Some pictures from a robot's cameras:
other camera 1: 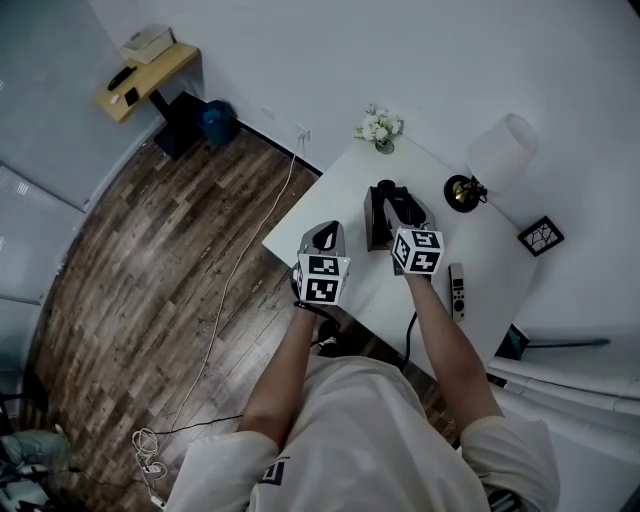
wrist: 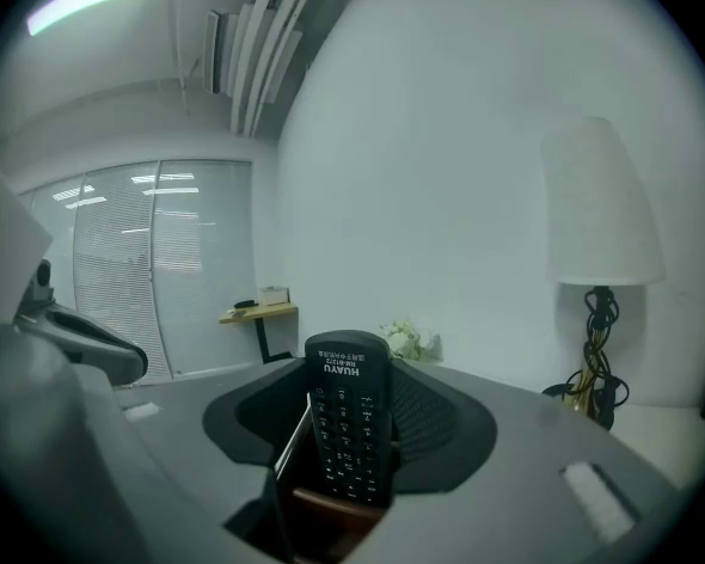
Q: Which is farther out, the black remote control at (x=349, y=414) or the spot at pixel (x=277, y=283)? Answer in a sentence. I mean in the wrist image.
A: Looking at the black remote control at (x=349, y=414) and the spot at pixel (x=277, y=283), the one further back is the spot at pixel (x=277, y=283).
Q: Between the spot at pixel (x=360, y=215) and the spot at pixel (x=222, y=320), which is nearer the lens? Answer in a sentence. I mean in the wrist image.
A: Comparing the spot at pixel (x=222, y=320) and the spot at pixel (x=360, y=215), the smaller distance from the camera belongs to the spot at pixel (x=360, y=215).
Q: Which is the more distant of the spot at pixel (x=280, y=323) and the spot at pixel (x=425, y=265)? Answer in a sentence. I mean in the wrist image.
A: Ranking the spot at pixel (x=280, y=323) and the spot at pixel (x=425, y=265) by depth, the farther comes out as the spot at pixel (x=280, y=323).
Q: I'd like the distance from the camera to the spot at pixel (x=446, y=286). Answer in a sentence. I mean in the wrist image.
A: The estimated depth of the spot at pixel (x=446, y=286) from the camera is 0.379 metres.
